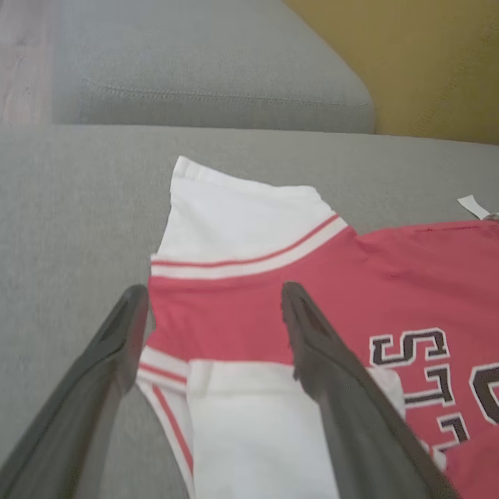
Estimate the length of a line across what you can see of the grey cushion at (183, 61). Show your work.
Actual size: about 53.3 cm
Edge pixels: (54, 57), (347, 67)
Size in pixels = sqrt((347 - 54)^2 + (67 - 57)^2) = 293 px
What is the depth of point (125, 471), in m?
0.167
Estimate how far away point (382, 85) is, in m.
0.662
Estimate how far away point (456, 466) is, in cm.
19.4
